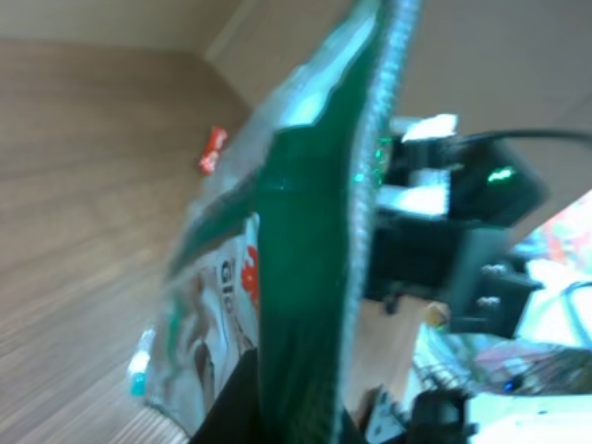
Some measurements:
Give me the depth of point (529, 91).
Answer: 80.0 cm.
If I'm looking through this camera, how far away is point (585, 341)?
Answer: 36.3 cm.
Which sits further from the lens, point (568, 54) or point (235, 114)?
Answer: Point (235, 114).
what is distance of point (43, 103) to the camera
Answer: 56.3 cm.
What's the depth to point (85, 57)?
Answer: 69.2 cm.
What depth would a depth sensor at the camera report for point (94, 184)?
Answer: 53.8 cm.
